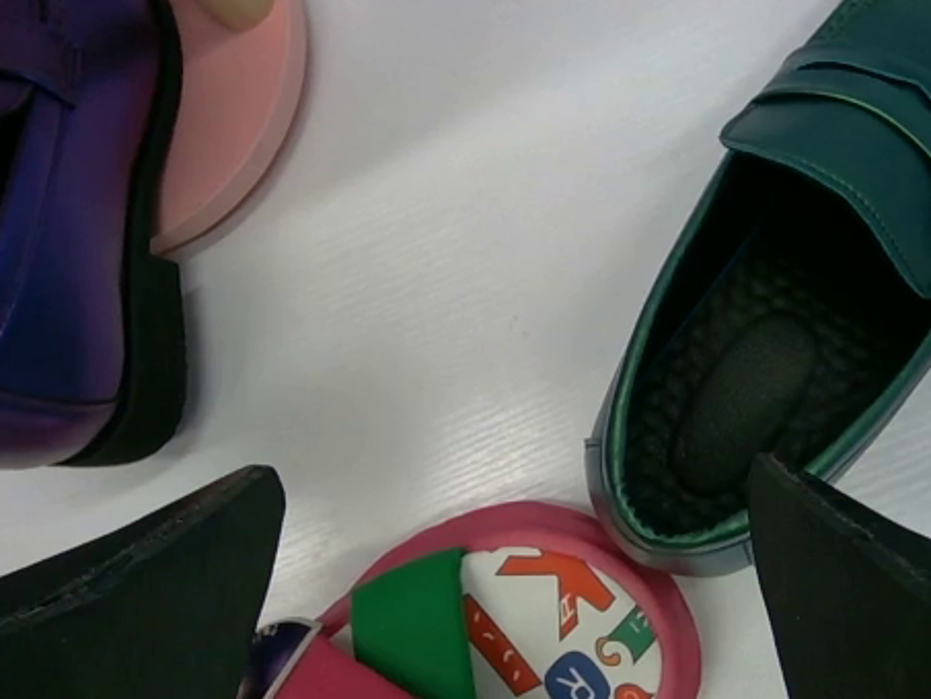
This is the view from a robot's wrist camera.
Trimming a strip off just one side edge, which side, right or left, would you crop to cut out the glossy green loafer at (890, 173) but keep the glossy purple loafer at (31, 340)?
right

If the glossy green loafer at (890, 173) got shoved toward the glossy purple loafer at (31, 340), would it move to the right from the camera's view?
no

